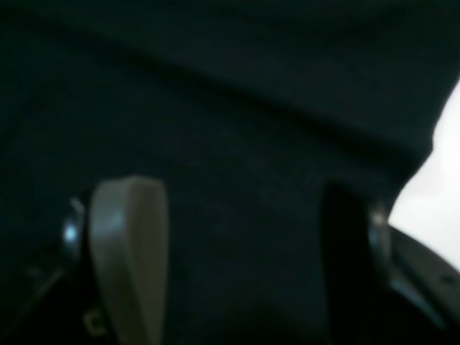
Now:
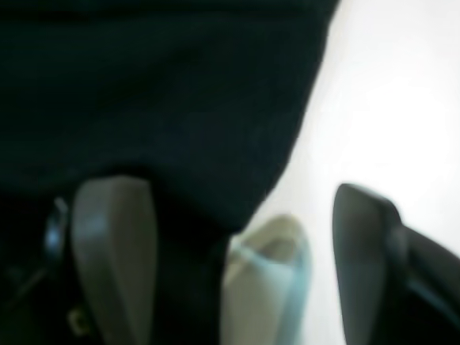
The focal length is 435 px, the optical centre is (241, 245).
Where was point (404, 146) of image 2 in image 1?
out of view
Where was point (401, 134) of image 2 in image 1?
out of view
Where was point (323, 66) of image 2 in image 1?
out of view
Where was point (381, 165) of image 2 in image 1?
out of view
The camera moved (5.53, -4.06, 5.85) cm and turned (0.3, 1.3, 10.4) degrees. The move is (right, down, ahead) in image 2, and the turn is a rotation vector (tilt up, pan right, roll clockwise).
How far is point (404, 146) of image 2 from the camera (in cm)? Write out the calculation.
Same point in image 1: out of view, so can't triangulate
Depth by eye ≈ 12.6 cm
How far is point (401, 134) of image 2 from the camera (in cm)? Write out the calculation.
Same point in image 1: out of view, so can't triangulate
Depth by eye ≈ 12.6 cm
